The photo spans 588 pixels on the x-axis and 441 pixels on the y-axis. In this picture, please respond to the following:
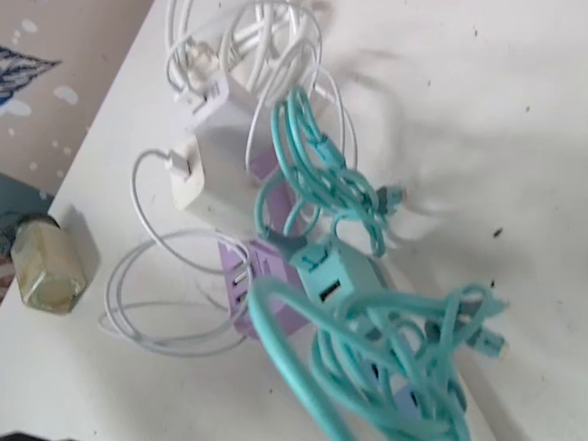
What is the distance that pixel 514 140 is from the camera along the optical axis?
297mm

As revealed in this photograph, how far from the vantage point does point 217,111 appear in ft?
1.15

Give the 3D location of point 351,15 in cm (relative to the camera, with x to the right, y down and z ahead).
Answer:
(4.8, -14.9, 42.7)

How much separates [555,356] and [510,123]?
13.0 cm

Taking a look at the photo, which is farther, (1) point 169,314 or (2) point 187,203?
(1) point 169,314

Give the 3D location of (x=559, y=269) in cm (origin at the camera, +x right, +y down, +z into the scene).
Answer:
(13.7, 2.3, 25.4)

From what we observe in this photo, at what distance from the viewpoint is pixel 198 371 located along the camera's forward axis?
396mm

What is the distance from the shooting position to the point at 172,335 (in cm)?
43.0

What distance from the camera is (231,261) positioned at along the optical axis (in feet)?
1.22

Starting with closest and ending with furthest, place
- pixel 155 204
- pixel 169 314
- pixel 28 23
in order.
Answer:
pixel 169 314 < pixel 155 204 < pixel 28 23

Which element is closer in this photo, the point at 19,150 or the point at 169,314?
the point at 169,314

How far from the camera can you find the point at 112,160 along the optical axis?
590 millimetres

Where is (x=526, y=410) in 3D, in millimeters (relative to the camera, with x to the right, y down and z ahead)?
(115, 87, 240)

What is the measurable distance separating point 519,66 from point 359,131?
114 millimetres

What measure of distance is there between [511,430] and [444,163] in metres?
0.15

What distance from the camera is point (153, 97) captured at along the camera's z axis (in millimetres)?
583

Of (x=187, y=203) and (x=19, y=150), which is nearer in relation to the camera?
(x=187, y=203)

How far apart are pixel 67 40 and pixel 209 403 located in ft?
1.59

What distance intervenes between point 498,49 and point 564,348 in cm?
17.9

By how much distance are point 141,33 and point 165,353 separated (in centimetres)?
37.9

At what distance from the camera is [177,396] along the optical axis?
0.40 metres

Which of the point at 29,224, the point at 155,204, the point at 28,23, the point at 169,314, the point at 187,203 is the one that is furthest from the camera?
the point at 28,23

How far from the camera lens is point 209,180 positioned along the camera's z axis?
322 millimetres
